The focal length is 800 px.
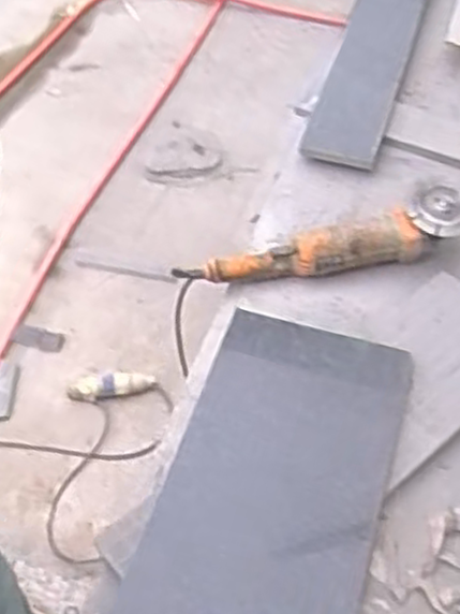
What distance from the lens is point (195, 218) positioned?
7.551 ft

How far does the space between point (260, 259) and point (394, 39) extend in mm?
669

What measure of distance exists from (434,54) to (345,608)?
1055 mm

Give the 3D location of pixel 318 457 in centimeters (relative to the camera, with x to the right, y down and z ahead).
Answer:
(10.7, 18.0, 94.5)

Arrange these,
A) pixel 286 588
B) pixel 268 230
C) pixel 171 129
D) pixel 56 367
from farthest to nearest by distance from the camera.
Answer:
pixel 171 129 → pixel 56 367 → pixel 268 230 → pixel 286 588

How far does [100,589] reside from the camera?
34.47 inches

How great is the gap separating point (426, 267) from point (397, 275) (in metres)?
0.052

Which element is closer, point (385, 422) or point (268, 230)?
point (385, 422)

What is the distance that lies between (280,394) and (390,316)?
208 mm

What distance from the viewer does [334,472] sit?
0.933 meters

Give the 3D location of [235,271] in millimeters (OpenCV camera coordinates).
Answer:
(9, -50, 1111)

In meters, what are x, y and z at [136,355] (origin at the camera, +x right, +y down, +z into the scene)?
(-0.227, 0.119, 1.968)

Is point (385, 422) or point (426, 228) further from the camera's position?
point (426, 228)

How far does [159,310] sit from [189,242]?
0.847 feet

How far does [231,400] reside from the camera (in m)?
0.973

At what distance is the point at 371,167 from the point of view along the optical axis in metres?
1.271

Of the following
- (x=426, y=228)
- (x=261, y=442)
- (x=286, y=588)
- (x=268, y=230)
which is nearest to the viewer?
(x=286, y=588)

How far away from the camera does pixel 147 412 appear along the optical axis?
1.866 metres

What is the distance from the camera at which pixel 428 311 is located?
106.0 cm

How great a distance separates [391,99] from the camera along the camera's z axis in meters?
1.412

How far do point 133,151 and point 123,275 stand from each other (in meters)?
0.529

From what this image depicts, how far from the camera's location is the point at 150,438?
182.6 cm
